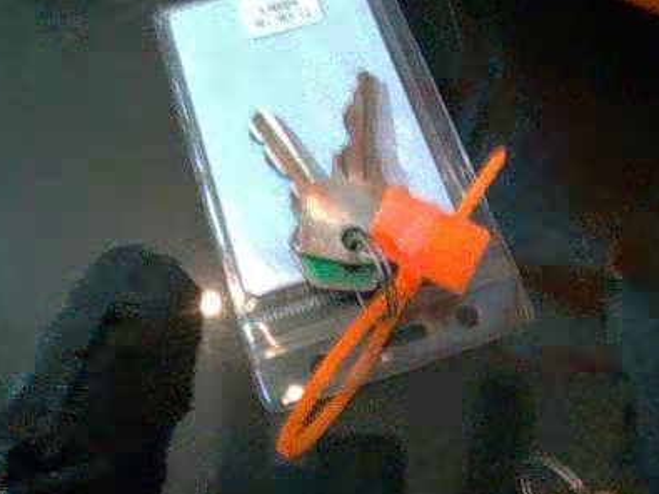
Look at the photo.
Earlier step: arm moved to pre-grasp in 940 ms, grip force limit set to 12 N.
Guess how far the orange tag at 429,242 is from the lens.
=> About 14.4 cm
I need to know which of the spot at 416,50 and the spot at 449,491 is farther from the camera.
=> The spot at 416,50
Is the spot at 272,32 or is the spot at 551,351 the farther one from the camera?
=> The spot at 272,32
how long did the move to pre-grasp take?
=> 940 ms
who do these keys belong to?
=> Can't tell from the photo
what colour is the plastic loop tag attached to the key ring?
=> Orange
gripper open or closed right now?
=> Looks open
